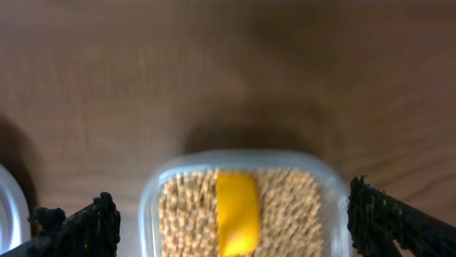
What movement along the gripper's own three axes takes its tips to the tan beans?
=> left: 3 centimetres; down: 7 centimetres; forward: 7 centimetres
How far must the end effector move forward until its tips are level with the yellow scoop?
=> roughly 5 centimetres
